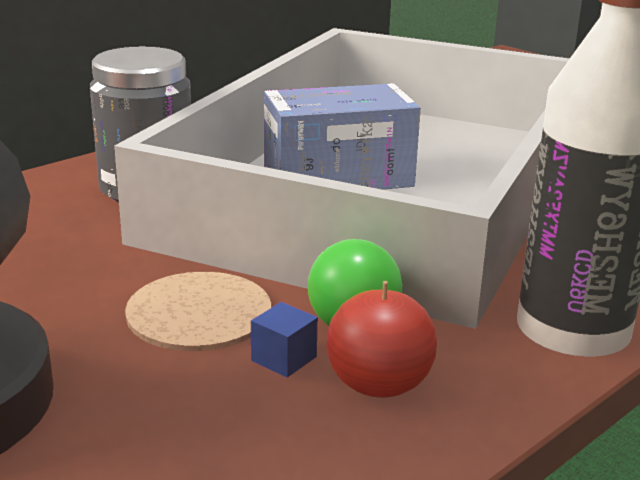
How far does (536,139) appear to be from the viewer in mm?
659

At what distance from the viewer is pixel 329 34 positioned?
91.8 cm

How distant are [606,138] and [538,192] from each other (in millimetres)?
58

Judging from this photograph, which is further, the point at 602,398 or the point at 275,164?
the point at 275,164

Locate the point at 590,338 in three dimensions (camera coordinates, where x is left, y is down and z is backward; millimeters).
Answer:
(-158, 58, -540)

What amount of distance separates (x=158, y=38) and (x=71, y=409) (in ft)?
2.205

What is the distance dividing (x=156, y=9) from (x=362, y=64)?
27.7 cm

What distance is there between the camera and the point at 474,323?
56.9 cm

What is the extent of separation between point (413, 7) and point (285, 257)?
470.4 centimetres

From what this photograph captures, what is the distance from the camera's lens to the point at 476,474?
450 mm

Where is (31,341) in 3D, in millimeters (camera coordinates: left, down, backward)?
(151, 53, -482)

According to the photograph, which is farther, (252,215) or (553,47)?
(553,47)

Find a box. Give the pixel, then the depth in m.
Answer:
(344, 134), 0.723 m

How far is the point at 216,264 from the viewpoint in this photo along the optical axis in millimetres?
634

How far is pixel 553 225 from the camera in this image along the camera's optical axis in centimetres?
52.2

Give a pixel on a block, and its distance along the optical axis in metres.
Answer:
(284, 339), 0.509 metres

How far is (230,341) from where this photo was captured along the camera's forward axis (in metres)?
0.545

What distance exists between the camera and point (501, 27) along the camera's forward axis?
2.190 m

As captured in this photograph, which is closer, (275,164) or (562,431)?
(562,431)
